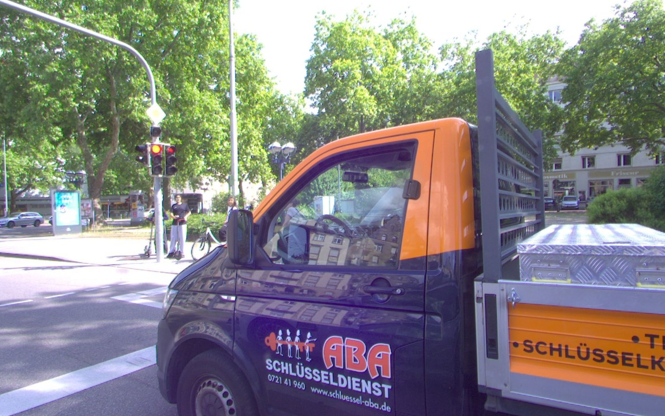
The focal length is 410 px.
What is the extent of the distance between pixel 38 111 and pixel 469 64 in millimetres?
23846

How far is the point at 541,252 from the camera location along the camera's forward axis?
2.03 m

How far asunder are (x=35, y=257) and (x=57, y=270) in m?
4.32

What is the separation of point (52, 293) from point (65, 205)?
692 inches

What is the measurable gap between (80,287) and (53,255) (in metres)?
6.38

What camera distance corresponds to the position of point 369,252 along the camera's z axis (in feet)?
8.37

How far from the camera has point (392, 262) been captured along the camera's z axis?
11.5ft

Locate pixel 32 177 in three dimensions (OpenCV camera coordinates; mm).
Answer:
(-45837, -4456, 62269)

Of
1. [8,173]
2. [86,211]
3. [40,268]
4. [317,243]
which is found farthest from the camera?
[8,173]

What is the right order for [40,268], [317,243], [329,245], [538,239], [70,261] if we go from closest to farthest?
[538,239] < [329,245] < [317,243] < [40,268] < [70,261]

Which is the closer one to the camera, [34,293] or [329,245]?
[329,245]

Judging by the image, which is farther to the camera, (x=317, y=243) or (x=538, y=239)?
(x=317, y=243)

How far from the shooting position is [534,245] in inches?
63.3

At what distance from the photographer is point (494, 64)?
152 centimetres

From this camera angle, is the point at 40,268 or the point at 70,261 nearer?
the point at 40,268

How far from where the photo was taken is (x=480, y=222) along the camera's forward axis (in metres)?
1.45

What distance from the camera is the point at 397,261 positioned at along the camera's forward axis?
347 centimetres

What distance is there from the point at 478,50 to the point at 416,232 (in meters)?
0.73

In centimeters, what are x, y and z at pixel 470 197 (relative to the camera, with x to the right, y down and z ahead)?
(59, -4, 173)

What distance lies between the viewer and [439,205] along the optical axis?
1762 mm

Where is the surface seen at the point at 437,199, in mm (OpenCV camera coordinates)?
(468, -35, 1799)

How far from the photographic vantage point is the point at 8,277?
930 centimetres

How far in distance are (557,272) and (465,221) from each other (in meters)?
1.71
